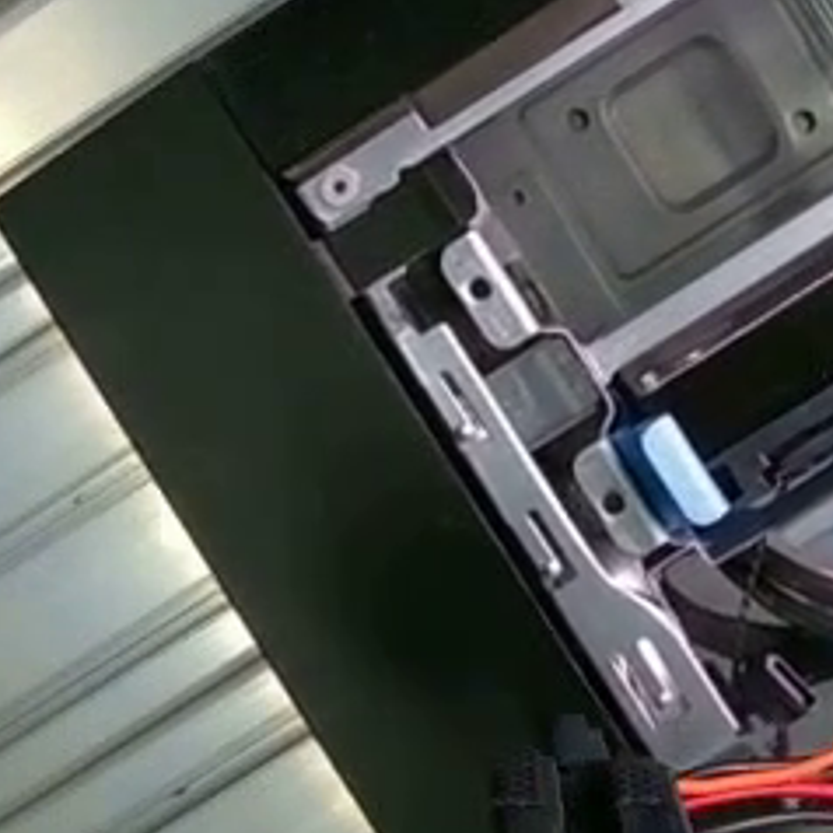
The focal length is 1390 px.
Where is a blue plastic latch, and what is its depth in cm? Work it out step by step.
Position in the image: (656, 449)
Edge pixels: (637, 423), (706, 528)
Span in pixels = sqrt((706 - 637)**2 + (528 - 423)**2) = 126 px
Real span ~ 1.8 cm
Distance from the camera = focal length * real span / span in pixels = 1390 * 1.8 / 126 = 19.9 cm
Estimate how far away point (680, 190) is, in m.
0.35
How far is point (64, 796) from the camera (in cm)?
36.7
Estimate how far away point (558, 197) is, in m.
0.35
